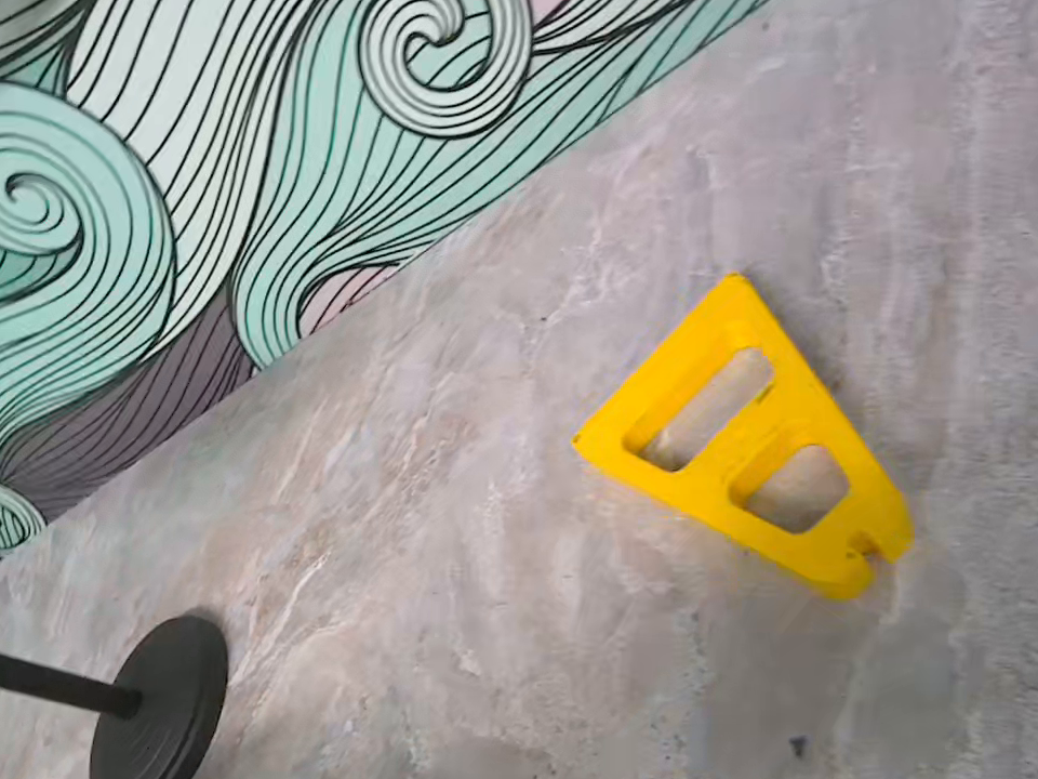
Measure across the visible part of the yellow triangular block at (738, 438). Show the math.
Physical span ≈ 10.2 cm
Edges: (651, 355), (867, 561)
Apparent span = sqrt((867 - 651)^2 + (561 - 355)^2) = 298 px
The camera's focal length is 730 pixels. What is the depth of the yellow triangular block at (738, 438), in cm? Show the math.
Depth = focal length * physical span / apparent span = 730 * 10.2 / 298 = 25.0 cm
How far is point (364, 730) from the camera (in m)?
0.321
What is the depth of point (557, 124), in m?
0.379
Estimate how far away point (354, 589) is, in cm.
35.5
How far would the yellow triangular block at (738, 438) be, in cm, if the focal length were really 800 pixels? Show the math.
Depth = focal length * physical span / apparent span = 800 * 10.2 / 298 = 27.4 cm
